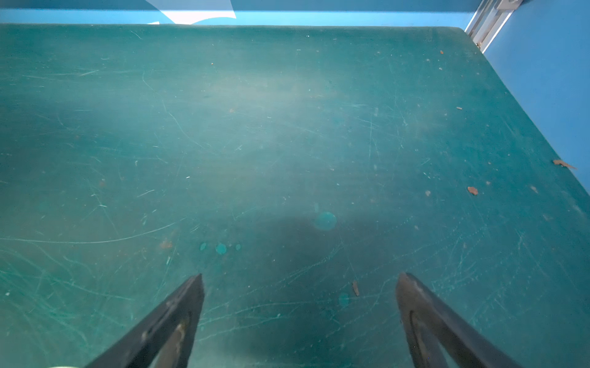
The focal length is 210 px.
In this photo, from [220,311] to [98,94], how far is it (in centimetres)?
29.4

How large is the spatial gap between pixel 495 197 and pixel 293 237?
0.621ft

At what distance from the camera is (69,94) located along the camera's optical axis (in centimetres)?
26.1

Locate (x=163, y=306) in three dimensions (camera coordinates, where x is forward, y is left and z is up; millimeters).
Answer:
(77, 49, -46)

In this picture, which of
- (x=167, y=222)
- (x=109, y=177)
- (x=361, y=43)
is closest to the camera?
(x=167, y=222)

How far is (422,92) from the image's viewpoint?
0.878 ft

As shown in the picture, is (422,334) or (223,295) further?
(223,295)

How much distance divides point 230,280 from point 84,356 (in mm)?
95

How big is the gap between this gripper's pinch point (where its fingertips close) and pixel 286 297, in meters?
0.062

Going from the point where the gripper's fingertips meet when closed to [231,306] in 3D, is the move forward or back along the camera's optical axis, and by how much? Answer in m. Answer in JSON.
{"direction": "forward", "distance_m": 0.050}

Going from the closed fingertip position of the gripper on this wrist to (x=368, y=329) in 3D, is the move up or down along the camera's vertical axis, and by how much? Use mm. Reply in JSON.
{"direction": "down", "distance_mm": 46}

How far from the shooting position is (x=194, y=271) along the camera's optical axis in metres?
0.156

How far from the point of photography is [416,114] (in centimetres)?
24.6

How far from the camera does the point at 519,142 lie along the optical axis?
22.4 centimetres

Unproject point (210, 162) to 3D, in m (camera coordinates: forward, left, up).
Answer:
(0.208, 0.085, 0.011)

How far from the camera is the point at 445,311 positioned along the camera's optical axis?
6.8cm

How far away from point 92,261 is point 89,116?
17.1cm

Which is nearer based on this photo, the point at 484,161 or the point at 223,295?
the point at 223,295

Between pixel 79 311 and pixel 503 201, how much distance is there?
1.139 feet

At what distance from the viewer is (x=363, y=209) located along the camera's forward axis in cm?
18.3

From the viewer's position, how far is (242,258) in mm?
161

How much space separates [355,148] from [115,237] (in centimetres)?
23.0

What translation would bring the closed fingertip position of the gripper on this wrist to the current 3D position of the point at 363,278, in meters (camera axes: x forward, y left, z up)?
(0.059, -0.051, -0.022)

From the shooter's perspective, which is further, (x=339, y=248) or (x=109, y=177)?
(x=109, y=177)

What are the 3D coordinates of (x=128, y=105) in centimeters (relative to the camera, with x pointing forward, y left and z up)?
(25.0, 20.2, 7.8)

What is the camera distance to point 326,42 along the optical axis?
0.327 m

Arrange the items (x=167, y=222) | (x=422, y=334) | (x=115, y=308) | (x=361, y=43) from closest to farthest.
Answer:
(x=422, y=334) → (x=115, y=308) → (x=167, y=222) → (x=361, y=43)
